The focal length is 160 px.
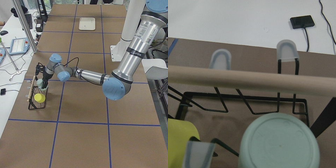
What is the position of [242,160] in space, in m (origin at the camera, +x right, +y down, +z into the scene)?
(-0.006, 0.053, 0.114)

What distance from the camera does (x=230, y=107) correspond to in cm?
30.1

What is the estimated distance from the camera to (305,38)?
51.4cm

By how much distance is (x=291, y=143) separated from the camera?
0.114m

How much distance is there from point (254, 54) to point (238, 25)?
0.838 ft

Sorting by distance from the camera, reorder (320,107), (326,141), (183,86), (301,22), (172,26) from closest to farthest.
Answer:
(326,141) → (320,107) → (183,86) → (301,22) → (172,26)

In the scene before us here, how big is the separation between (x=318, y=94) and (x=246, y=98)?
0.204 m

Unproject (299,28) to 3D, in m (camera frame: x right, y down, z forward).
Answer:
(0.157, -0.187, 0.537)

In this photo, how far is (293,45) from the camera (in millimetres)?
156

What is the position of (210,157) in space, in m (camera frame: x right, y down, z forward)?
(-0.030, 0.053, 0.118)

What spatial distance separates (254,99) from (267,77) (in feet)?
0.625

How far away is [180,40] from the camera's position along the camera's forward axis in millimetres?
406

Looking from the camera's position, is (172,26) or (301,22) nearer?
(301,22)

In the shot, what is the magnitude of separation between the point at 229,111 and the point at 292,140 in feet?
0.644

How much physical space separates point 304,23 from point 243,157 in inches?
20.58

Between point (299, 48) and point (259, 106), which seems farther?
point (299, 48)

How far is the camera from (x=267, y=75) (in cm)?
11.7

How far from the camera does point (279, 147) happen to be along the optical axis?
0.370 ft

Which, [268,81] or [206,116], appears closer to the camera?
[268,81]

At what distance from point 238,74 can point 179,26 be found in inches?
22.32

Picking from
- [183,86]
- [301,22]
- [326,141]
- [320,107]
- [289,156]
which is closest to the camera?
[289,156]

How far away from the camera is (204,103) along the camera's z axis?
1.019ft

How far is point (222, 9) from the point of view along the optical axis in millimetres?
625
